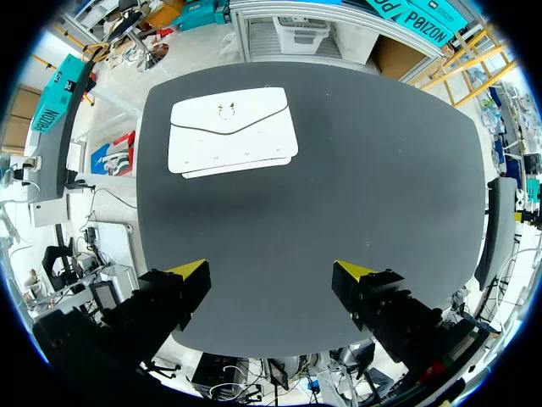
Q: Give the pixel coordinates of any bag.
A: (x=234, y=131)
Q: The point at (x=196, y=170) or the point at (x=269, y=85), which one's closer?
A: the point at (x=196, y=170)
